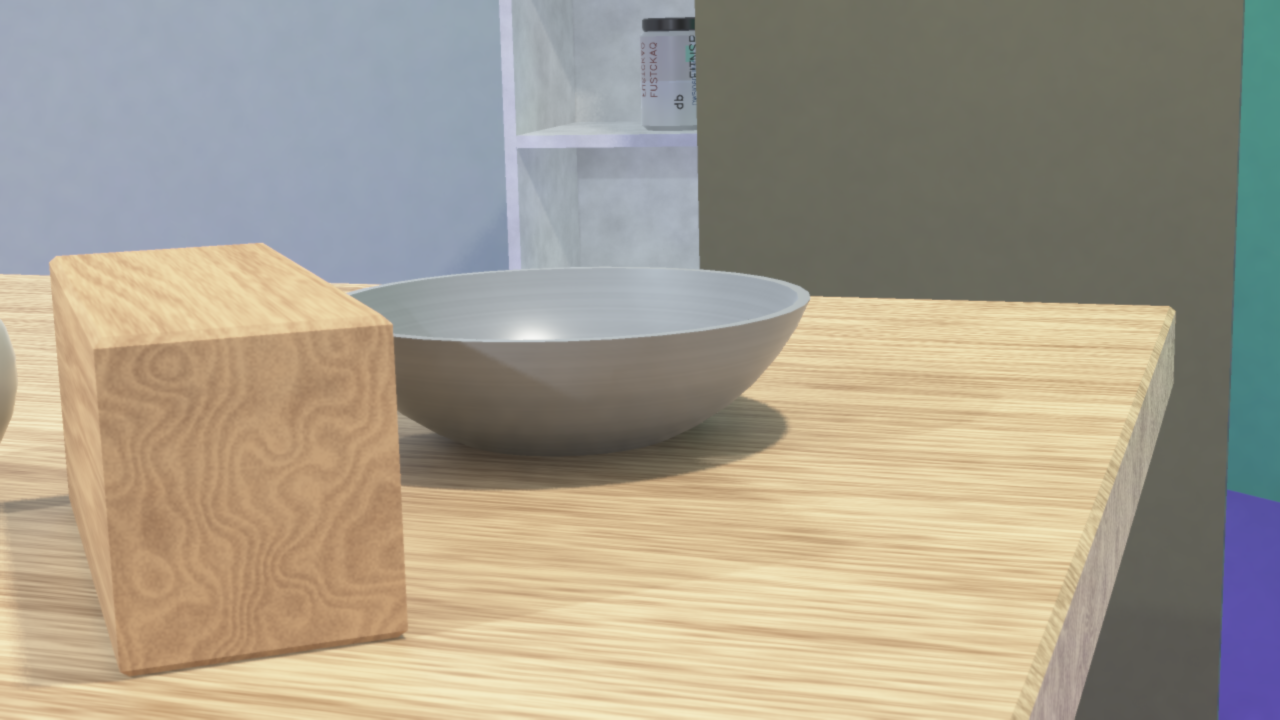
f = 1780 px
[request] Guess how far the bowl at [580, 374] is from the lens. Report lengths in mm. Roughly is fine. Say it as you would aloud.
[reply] Three hundred ninety-three millimetres
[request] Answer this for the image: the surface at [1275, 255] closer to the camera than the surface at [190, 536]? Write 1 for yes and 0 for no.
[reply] 0
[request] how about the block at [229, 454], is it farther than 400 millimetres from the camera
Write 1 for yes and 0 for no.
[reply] 0
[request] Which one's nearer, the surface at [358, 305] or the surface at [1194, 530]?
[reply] The surface at [358, 305]
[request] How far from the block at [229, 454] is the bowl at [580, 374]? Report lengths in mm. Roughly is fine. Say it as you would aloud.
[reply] One hundred twenty-two millimetres
